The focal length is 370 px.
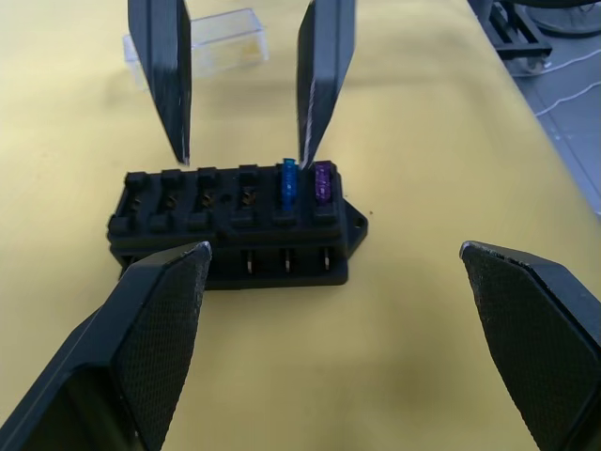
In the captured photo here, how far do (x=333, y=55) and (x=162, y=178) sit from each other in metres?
0.08

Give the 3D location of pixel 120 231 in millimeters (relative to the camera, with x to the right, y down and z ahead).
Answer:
(-63, 4, 135)

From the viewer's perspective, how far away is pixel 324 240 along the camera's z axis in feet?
0.44

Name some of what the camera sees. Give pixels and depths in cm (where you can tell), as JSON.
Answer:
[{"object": "purple fuse", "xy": [322, 181], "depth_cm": 13.7}, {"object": "clear cover", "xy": [202, 55]}, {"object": "blue fuse", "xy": [290, 183], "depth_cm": 13.6}]

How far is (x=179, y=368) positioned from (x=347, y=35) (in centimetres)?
10.3

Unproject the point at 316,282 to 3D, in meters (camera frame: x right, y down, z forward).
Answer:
(0.009, 0.024, 0.142)

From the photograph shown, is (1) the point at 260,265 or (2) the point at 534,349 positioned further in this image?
(1) the point at 260,265

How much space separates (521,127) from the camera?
19.1 centimetres

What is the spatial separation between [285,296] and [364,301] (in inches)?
1.20

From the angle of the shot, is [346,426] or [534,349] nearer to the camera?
[534,349]

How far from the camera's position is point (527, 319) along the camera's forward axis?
7.2 centimetres

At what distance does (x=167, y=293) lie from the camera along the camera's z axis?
0.07 m

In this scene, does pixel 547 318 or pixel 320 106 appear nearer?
pixel 547 318

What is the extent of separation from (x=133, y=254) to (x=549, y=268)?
0.432 feet

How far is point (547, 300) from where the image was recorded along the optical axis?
6.6 cm

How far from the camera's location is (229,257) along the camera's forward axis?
0.14m

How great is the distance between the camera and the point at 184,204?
142mm

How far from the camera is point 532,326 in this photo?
0.07m
